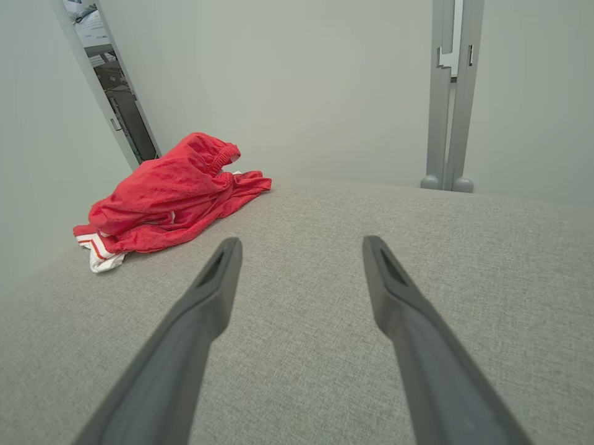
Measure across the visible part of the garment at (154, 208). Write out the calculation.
Real span ≈ 24.3 cm
Edges: (90, 250), (240, 154)
Span in the image = sqrt((240 - 90)^2 + (250 - 154)^2) = 178 px
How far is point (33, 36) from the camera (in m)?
0.677
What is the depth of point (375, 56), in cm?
61.9
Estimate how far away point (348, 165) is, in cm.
78.2
